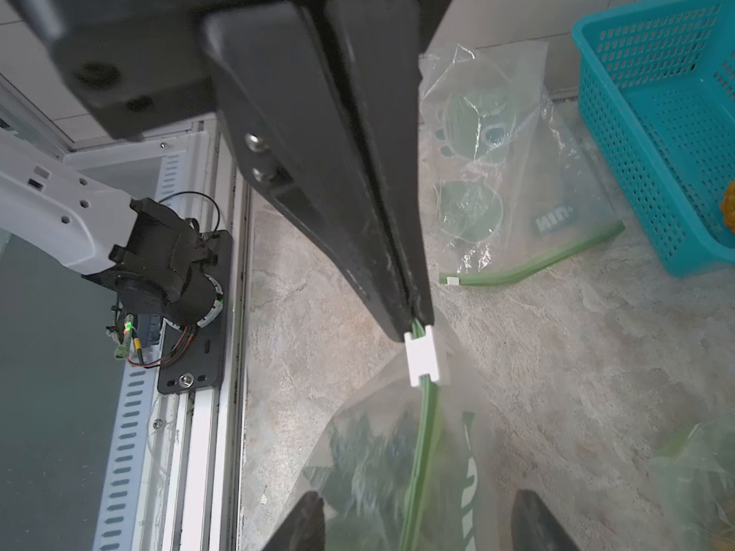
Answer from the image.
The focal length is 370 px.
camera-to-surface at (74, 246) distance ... 0.334 m
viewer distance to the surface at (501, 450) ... 0.360 m
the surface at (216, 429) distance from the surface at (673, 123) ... 0.707 m
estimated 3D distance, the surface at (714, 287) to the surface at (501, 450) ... 0.309 m
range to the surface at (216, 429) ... 0.440 m
